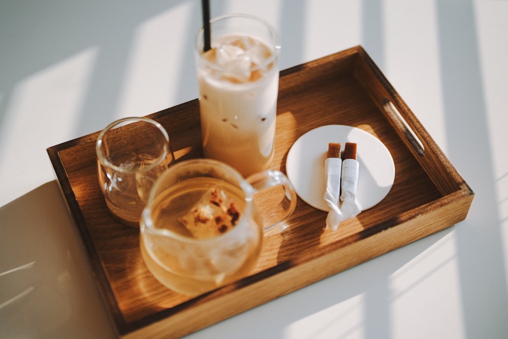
What's the white round plate's width in centimetres?

About 10.6 centimetres.

Need depth of the large ice cube in mug near <211, 214> from the camera. Give it in centimetres.

It's 66.1 centimetres away.

Distance, the large ice cube in mug near <211, 214> to the white round plate near <315, 158> in centimetres?

Roughly 15.0 centimetres.

Tell me how wide the large ice cube in mug near <211, 214> is. Give it in centimetres.

Close to 4.5 centimetres.

how wide the iced drink in glass mug near <239, 92> is in centimetres?

It measures about 6.8 centimetres.

What's the depth to the white round plate in centimetres?

Approximately 76.6 centimetres.

